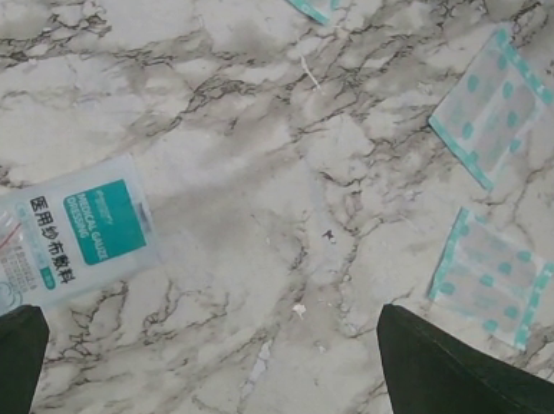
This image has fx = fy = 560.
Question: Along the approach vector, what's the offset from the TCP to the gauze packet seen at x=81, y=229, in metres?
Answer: Moving straight along its axis, the tool tip reaches the level of the gauze packet seen at x=81, y=229 after 0.104 metres.

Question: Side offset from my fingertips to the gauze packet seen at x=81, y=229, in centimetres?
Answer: The horizontal offset in the image from the tool tip to the gauze packet seen at x=81, y=229 is 7.0 centimetres to the left.

